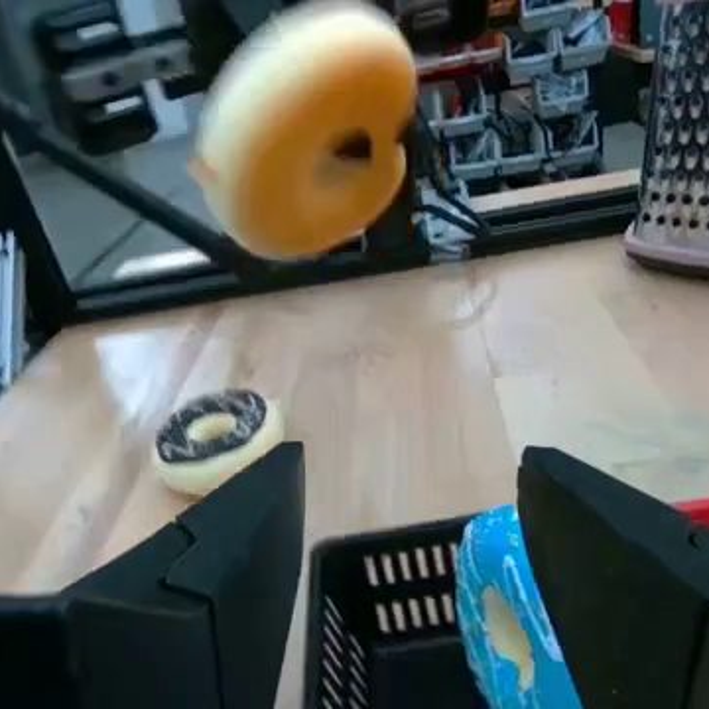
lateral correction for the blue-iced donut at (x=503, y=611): right
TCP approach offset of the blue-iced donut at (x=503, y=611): 2.7 inches
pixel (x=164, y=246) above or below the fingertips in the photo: above
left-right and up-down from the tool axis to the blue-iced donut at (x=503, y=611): right 1.6 inches / down 3.7 inches
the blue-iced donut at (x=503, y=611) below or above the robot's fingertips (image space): below
